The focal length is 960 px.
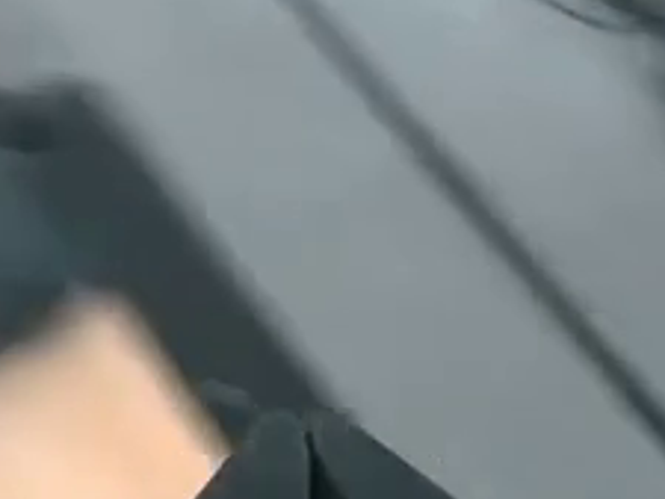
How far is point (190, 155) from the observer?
204.9 cm

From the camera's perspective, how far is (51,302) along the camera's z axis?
444 millimetres

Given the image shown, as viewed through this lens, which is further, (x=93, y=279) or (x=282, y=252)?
(x=282, y=252)

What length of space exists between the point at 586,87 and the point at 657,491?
1.24 meters

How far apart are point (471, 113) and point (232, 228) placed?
0.83m

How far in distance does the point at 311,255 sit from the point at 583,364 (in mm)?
619

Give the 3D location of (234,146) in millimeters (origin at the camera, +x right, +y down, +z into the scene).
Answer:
(-220, -227, 2120)

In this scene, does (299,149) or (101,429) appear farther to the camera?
(299,149)

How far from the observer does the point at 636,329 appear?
221.9 centimetres

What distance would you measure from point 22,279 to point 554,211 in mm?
2067

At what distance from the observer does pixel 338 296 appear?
1949 millimetres

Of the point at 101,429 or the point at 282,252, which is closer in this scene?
the point at 101,429

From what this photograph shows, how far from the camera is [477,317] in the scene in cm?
205.8

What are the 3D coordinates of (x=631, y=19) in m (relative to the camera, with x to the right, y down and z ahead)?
(0.899, -0.703, 3.106)

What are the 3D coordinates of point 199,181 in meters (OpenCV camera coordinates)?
(-0.283, -0.142, 2.006)

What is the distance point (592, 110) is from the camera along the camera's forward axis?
2.71 metres

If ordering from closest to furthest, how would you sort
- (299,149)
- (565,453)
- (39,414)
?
(39,414), (565,453), (299,149)

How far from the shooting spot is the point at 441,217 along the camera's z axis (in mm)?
2218

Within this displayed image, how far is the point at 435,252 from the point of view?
2.14 meters

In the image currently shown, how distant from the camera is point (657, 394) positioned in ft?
6.95

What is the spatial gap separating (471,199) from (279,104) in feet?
1.63

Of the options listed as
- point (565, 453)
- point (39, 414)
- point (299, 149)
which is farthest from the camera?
point (299, 149)

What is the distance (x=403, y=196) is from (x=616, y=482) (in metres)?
0.75
